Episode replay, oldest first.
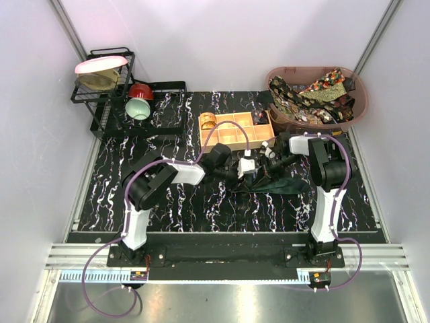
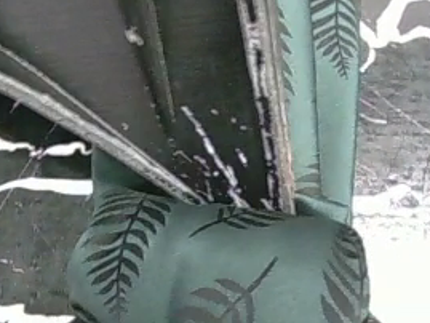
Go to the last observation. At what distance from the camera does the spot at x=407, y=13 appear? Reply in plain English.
Depth: 17.6 cm.
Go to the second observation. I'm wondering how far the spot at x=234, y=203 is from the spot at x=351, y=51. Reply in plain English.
It's about 5.1 cm.
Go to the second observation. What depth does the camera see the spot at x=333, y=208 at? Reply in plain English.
Estimated at 13.8 cm.
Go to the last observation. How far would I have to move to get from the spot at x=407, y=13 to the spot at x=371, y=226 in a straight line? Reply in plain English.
The distance is about 6.2 cm.
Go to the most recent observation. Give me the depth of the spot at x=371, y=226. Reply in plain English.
It's about 15.9 cm away.
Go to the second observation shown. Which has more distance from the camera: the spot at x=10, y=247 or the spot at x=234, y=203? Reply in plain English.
The spot at x=10, y=247 is deeper.
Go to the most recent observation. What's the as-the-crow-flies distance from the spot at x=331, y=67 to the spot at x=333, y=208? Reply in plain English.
Best guess: 3.3 cm.
